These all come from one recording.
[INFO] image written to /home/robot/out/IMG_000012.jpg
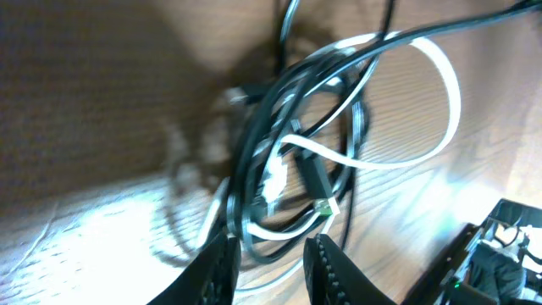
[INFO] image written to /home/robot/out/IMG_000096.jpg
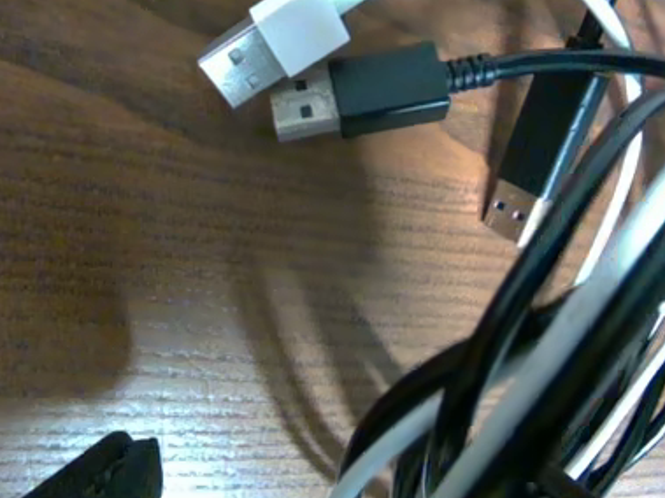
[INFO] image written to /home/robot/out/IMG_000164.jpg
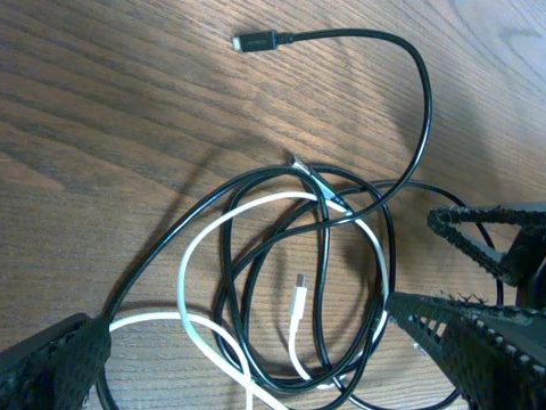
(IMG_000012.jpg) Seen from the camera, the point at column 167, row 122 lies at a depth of four inches.
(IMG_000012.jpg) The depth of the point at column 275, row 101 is five inches.
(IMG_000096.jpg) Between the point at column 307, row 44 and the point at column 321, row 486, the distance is four inches.
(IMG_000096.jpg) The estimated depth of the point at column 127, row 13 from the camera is four inches.
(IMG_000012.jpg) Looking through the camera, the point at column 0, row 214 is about three inches away.
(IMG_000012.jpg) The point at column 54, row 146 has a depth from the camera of three inches.
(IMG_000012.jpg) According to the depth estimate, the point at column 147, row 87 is four inches from the camera.
